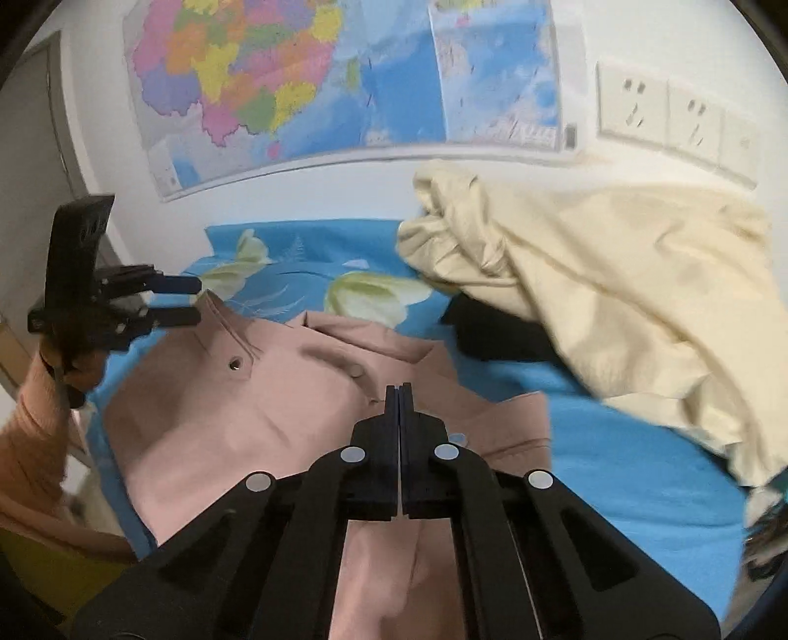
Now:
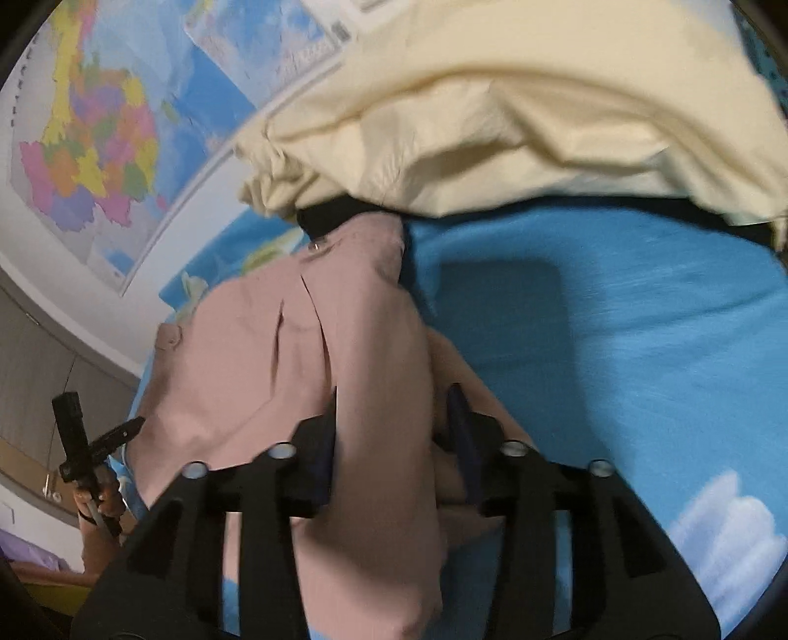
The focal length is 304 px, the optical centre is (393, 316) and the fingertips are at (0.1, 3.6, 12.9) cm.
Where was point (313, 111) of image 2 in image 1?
[554, 239]
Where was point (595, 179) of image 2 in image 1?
[695, 435]
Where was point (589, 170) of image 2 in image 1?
[699, 432]
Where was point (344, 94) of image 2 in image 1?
[608, 268]
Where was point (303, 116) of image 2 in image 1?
[539, 231]
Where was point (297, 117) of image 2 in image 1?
[530, 225]
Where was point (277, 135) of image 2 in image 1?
[499, 221]
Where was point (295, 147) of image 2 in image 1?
[520, 256]
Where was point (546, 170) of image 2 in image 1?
[680, 419]
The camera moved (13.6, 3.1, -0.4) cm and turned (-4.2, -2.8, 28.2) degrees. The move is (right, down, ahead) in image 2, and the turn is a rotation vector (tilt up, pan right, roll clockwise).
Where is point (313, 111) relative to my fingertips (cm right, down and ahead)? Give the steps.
Match in image 1: (554, 239)
Lens distortion: too large to triangulate
Depth ≈ 17.6 cm
Right of the camera ≈ -5.7 cm
Down from the camera ≈ -14.7 cm
Offset = (right, down, depth) - fingertips = (-5.7, -14.7, 17.6) - (0.1, 3.6, 12.9) = (-5.8, -18.3, 4.7) cm
Between the fingers? no
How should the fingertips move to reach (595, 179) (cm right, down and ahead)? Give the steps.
Match in image 1: (695, 435)
Lens distortion: too large to triangulate
Depth ≈ 12.0 cm
Right of the camera ≈ 10.5 cm
Down from the camera ≈ -7.1 cm
Offset = (right, down, depth) - fingertips = (10.5, -7.1, 12.0) - (0.1, 3.6, 12.9) = (10.4, -10.7, -0.9) cm
Between the fingers? no
